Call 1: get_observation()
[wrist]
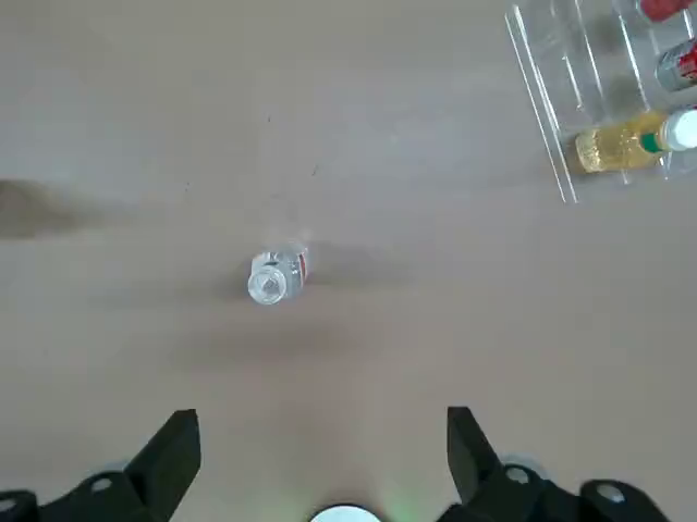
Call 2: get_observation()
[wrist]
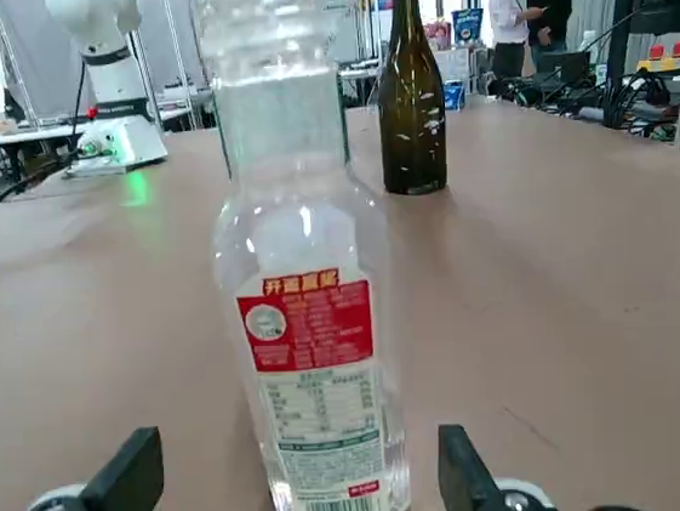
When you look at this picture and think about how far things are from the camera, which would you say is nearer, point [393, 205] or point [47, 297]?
point [47, 297]
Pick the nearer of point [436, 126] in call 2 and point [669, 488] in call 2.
point [669, 488] in call 2
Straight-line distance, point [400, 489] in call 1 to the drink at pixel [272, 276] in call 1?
about 476 millimetres
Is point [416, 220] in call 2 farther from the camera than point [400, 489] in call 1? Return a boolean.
false
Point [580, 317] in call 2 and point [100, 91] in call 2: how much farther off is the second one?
about 709 millimetres
